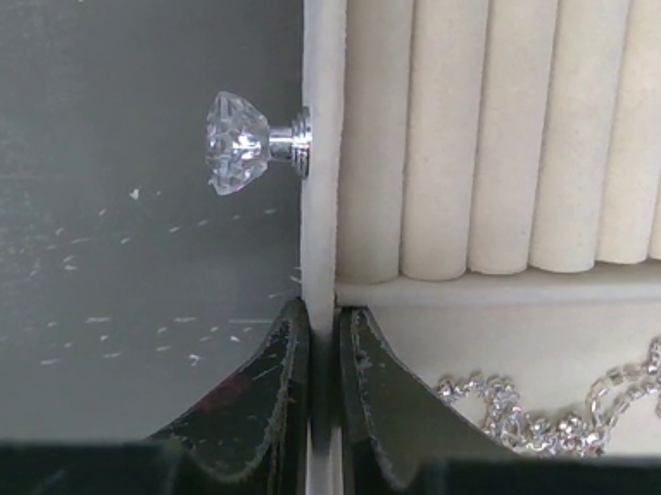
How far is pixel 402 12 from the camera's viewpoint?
167 millimetres

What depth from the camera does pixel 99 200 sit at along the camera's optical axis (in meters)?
0.20

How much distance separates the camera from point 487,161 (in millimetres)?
184

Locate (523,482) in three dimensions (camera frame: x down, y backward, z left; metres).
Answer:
(0.011, -0.033, -0.009)

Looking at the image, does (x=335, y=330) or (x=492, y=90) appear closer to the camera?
(x=335, y=330)

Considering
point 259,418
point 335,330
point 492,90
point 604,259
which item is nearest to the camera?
point 259,418

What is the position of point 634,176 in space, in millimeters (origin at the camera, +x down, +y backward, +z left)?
(-20, -192, -88)

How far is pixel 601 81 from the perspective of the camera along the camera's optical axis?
0.586 ft

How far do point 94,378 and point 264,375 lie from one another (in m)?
0.13

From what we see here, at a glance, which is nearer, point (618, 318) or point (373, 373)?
point (373, 373)

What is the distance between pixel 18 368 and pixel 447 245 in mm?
134

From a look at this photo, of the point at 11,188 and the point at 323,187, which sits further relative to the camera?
the point at 11,188

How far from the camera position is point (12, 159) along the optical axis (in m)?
0.19

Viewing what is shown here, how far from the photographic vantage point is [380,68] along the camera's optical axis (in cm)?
17.0

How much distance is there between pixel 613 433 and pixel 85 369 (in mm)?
171

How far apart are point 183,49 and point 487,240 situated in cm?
10.1

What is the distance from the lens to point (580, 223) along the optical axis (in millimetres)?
192

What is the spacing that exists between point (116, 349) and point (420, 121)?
117 mm

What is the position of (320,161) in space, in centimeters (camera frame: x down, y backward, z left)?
(-1.8, -14.2, 0.2)

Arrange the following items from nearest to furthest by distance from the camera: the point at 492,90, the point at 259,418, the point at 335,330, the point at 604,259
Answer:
the point at 259,418
the point at 335,330
the point at 492,90
the point at 604,259

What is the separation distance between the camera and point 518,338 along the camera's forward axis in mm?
203

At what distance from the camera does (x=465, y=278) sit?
195 millimetres
